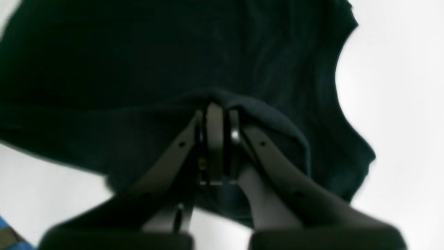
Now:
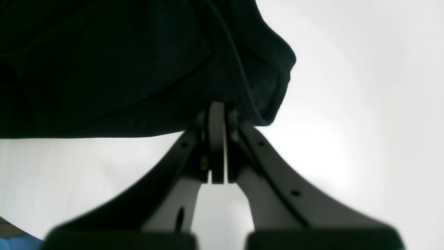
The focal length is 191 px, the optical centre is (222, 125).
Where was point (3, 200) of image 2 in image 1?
[53, 218]
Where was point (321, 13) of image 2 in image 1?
[388, 116]
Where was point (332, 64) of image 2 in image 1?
[395, 161]
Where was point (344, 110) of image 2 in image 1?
[404, 204]
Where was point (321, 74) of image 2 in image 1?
[384, 167]
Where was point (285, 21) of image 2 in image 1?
[355, 115]
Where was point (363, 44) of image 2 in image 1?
[424, 150]
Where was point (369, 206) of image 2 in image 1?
out of view
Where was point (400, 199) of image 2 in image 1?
out of view
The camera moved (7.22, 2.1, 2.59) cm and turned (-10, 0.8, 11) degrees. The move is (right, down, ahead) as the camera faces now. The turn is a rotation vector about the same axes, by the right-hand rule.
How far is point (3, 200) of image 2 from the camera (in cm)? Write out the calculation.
In image 1: (53, 218)
Lens distortion: too large to triangulate
Estimated depth: about 22.3 cm
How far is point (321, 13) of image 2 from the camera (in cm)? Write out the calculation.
In image 1: (388, 116)
Lens distortion: small
Without the rotation = (388, 116) rotated by (10, -0.8, -11) degrees = (382, 50)
Disparity in x = 382 - 321 = 61 px
Pixels from centre = 382 - 222 = 160 px
Depth = (focal length * move right - pixels from centre * move ahead) / disparity = (191 * 7.22 - 160 * 2.59) / 61 = (1379.02 - 414.4) / 61 = 964.62 / 61 = 15.8 cm
